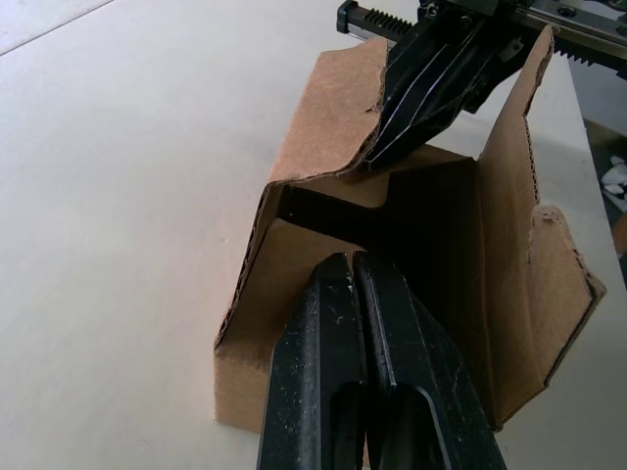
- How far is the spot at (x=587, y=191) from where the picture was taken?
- 9.9 inches
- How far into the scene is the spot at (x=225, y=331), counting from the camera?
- 3.5 inches
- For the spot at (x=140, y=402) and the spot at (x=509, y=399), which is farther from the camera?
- the spot at (x=140, y=402)
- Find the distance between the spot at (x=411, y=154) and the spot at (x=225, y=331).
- 3.4 inches
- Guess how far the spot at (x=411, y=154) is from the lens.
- 5.2 inches
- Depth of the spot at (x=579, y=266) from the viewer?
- 2.4 inches
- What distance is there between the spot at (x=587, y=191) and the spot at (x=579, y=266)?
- 9.4 inches
